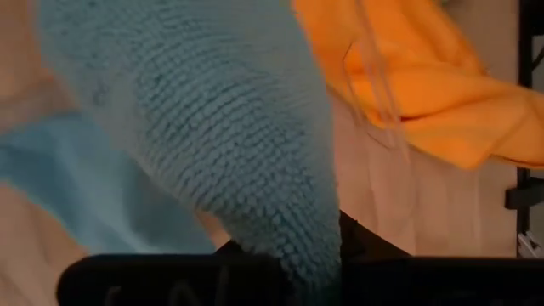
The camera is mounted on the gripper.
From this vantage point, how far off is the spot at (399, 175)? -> Roughly 29.3 centimetres.
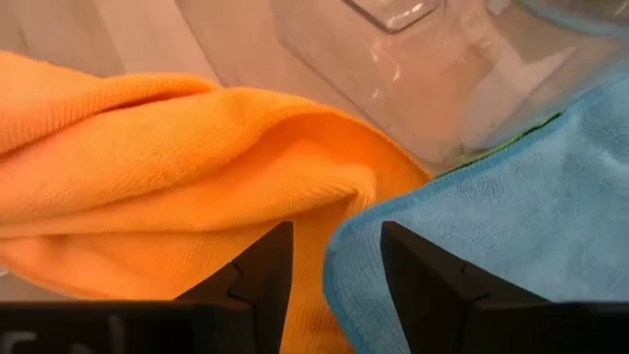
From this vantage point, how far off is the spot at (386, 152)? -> Roughly 14.8 centimetres.
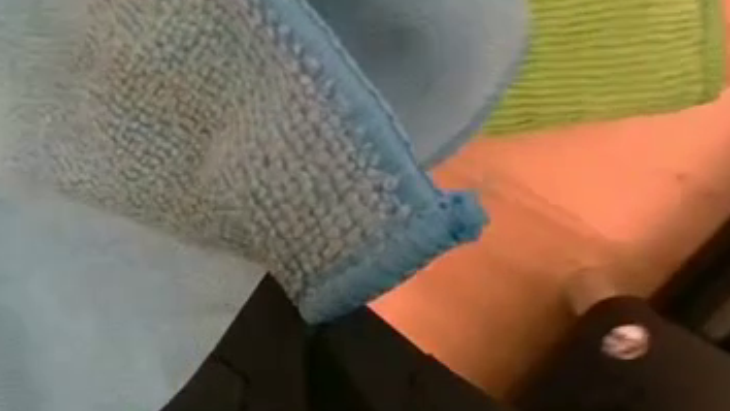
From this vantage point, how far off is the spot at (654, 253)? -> Roughly 19.4 centimetres.
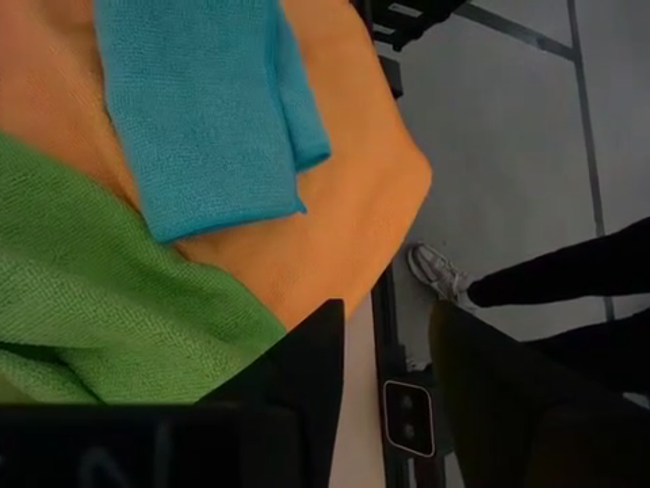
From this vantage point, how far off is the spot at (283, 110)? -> Roughly 26.6 centimetres.
